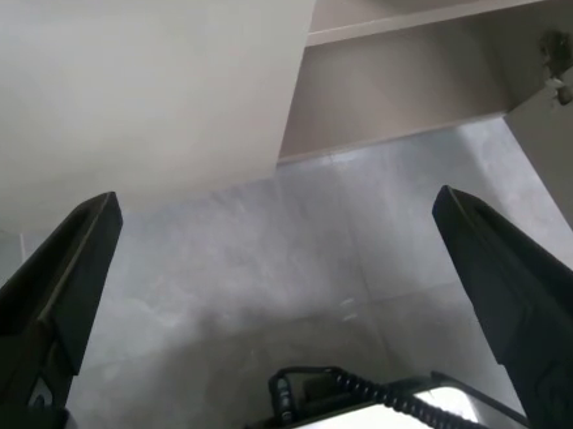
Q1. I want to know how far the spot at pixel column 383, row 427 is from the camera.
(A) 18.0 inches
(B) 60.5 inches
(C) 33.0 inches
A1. A

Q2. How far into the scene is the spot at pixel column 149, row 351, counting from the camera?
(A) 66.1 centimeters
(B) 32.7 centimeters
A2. A

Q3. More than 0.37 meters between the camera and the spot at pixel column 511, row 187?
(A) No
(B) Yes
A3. B

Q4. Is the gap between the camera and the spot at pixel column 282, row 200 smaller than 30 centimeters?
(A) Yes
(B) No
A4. B

